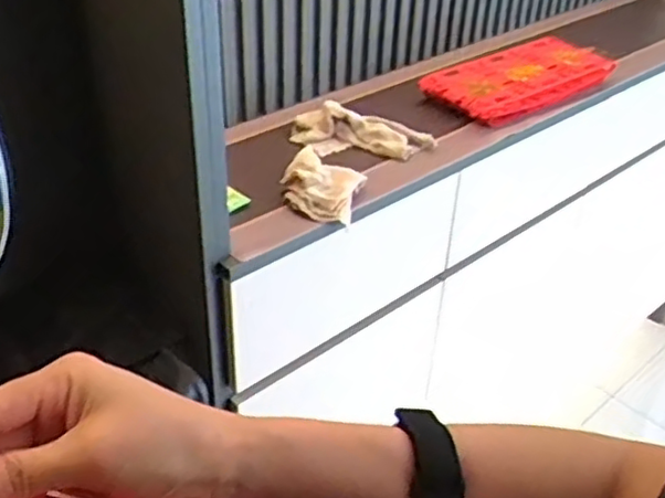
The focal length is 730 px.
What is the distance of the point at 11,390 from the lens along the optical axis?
30.8cm

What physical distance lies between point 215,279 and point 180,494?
50.7 centimetres

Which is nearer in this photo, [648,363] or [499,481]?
[499,481]

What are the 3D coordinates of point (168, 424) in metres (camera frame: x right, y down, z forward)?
(-0.071, 0.076, 0.316)

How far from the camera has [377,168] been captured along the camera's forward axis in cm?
98.0

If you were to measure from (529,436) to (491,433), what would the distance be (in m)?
0.023

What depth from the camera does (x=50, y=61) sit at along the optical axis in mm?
847

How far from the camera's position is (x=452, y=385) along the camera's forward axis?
2101 millimetres

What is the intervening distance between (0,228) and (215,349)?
10.86 inches

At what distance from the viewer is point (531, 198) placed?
120.5 centimetres

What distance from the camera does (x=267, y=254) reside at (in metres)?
0.815

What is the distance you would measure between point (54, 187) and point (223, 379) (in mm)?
324

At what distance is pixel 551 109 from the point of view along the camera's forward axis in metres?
1.148

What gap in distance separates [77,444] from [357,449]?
13.1 cm

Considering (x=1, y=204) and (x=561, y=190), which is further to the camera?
(x=561, y=190)

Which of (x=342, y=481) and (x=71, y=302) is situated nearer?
(x=342, y=481)

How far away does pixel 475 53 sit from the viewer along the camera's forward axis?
4.278ft

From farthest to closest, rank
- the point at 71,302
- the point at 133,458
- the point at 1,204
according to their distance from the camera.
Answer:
the point at 71,302
the point at 1,204
the point at 133,458

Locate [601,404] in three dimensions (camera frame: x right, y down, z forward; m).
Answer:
(0.781, 0.452, 2.148)

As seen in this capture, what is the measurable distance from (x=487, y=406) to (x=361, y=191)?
4.703 feet

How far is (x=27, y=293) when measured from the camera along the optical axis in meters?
0.975

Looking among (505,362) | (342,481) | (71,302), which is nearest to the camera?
(342,481)

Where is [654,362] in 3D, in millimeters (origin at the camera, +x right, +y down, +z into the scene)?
(941, 332, 2163)
